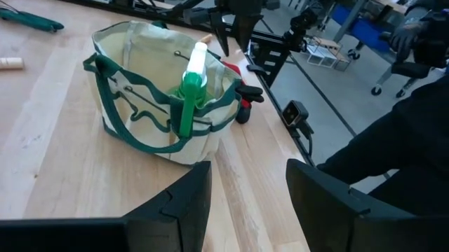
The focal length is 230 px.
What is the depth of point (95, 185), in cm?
28.5
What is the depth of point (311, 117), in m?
2.37
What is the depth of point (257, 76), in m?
0.64
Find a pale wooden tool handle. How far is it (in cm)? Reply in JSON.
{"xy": [10, 63], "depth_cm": 37.0}
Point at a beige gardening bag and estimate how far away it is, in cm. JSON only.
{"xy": [136, 66], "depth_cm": 35.6}
